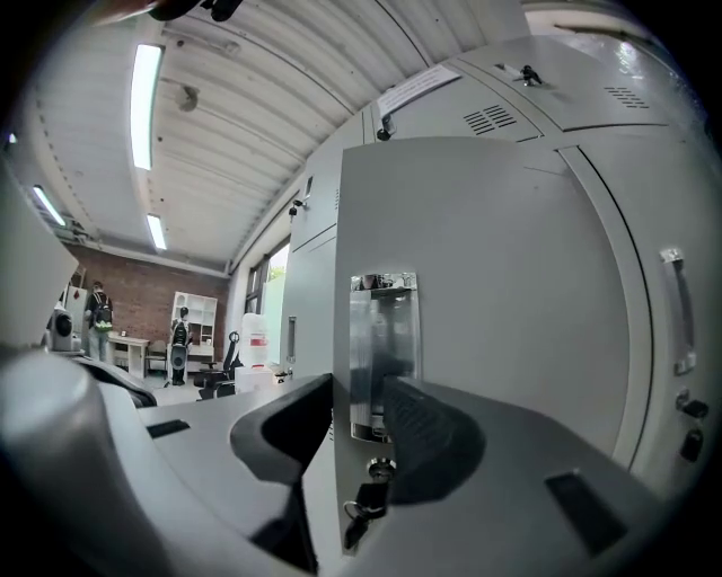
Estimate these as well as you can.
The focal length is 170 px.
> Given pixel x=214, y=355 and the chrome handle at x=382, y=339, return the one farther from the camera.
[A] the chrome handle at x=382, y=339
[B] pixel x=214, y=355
B
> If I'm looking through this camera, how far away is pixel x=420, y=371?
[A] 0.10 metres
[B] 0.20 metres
A
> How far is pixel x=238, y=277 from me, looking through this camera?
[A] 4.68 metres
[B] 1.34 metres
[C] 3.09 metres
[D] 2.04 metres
C
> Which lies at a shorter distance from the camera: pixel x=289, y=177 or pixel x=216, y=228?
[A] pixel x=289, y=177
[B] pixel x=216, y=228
A
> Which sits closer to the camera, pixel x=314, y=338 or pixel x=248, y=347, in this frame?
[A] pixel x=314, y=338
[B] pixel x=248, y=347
A
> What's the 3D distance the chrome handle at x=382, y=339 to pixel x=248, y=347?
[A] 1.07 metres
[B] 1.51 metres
B
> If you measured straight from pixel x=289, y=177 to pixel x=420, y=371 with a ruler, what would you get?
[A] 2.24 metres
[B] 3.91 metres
A
